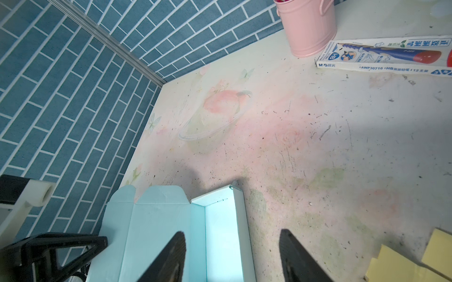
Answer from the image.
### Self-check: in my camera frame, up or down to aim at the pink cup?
Up.

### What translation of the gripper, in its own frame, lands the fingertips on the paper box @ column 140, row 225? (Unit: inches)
5.9 inches left / 5.7 inches down / 4.9 inches forward.

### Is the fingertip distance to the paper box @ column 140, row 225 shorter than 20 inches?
Yes.

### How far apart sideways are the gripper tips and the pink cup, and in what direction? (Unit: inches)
5.7 inches right.

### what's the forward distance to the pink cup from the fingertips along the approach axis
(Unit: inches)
Approx. 11.4 inches.

